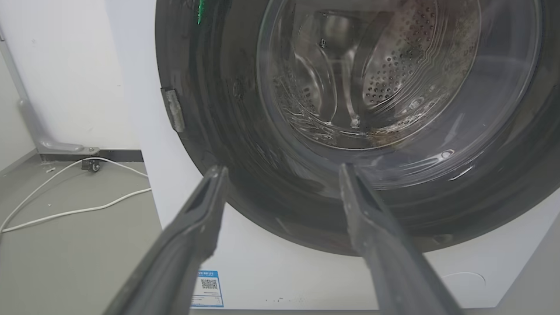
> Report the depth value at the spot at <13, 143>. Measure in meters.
0.939 meters.
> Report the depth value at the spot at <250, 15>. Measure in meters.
0.286 meters.
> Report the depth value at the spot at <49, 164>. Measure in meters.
1.056 meters.
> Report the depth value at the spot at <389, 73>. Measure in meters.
0.372 meters.
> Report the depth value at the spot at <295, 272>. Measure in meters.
0.486 meters.
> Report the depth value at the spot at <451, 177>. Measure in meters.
0.368 meters.
